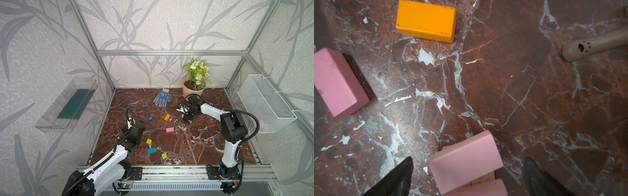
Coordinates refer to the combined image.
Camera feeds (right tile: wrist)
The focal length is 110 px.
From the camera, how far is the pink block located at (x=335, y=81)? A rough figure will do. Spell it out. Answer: One hundred nine millimetres
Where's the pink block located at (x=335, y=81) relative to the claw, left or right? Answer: Left
